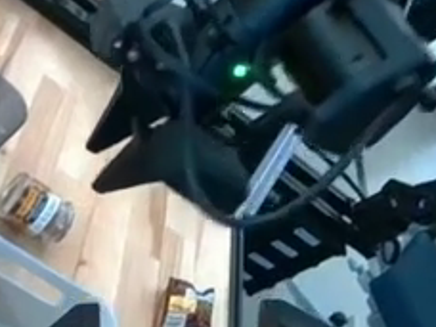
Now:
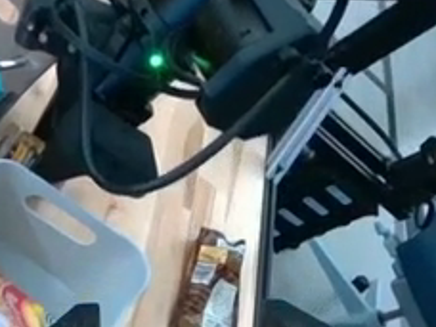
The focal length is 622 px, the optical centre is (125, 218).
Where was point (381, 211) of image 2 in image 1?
[349, 250]
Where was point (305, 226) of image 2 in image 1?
[275, 269]
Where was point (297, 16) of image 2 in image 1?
moved
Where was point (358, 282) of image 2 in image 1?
[335, 318]
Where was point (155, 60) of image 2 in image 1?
moved
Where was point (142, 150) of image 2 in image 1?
moved
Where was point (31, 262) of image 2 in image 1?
out of view
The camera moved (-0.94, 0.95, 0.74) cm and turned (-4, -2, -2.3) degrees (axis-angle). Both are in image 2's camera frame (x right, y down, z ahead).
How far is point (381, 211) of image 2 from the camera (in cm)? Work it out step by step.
Same point in image 1: (349, 250)
Lens distortion: small
Corrected for the turn = (349, 250) rotated by (4, 2, 2.3) degrees = (373, 216)
Parallax in x = 373 − 381 = -8 px, too small to triangulate
Depth by eye ≈ 88.0 cm
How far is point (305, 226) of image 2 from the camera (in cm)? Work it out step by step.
Same point in image 1: (275, 269)
Lens distortion: small
Corrected for the turn = (275, 269) rotated by (4, 2, 2.3) degrees = (296, 232)
Parallax in x = 296 − 305 = -9 px, too small to triangulate
Depth by eye ≈ 92.2 cm
